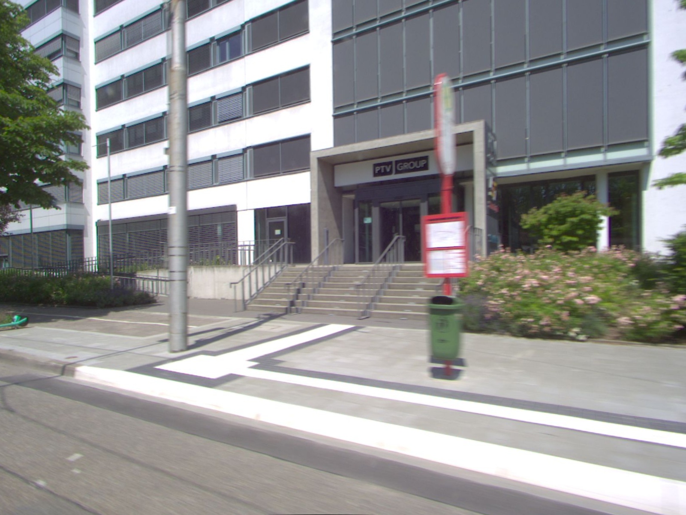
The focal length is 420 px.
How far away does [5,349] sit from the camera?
24.4ft

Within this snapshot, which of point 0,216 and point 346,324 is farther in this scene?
point 0,216

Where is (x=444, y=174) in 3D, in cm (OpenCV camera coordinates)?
(120, -95, 513)

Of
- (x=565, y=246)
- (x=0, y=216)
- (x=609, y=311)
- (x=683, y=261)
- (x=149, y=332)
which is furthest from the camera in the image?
(x=0, y=216)

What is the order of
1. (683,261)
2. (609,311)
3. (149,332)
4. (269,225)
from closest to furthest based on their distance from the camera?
(683,261)
(609,311)
(149,332)
(269,225)

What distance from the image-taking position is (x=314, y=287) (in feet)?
42.6

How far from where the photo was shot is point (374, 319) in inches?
412

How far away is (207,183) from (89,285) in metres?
9.10

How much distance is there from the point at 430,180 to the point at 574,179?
491cm

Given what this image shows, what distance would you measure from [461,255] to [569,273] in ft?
17.0

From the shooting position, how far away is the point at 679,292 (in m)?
7.00

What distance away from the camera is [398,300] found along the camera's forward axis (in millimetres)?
11023

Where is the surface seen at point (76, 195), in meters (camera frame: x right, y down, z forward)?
(-17.93, -4.01, 27.38)

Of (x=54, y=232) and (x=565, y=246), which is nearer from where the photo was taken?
(x=565, y=246)

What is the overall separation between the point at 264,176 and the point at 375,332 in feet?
46.9

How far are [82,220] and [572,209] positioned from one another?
28774 millimetres

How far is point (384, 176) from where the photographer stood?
16.2 metres

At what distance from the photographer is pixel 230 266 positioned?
19934 mm

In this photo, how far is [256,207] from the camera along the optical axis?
2117 cm

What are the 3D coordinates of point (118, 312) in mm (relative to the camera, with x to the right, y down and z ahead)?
(-7200, 1694, 13110)

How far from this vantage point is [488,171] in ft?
44.7

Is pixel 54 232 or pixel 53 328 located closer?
pixel 53 328

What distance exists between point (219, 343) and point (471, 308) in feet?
16.0
